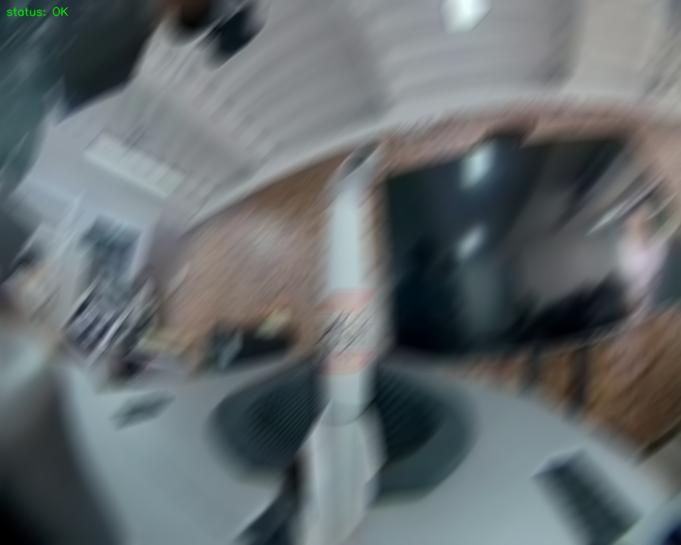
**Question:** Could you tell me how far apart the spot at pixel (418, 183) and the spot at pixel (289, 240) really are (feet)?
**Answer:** 3.7

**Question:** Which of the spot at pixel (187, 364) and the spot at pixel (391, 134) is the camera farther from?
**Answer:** spot at pixel (391, 134)

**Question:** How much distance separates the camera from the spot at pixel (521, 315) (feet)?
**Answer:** 1.4

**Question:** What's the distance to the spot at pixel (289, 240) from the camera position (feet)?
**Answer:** 4.9

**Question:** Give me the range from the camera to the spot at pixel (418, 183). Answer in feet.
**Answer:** 2.1

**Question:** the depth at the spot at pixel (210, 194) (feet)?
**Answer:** 8.8

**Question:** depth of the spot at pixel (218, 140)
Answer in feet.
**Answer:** 5.6

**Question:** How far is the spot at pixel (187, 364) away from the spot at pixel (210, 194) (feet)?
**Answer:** 11.3

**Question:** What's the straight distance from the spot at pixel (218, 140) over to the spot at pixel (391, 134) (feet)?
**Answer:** 6.5

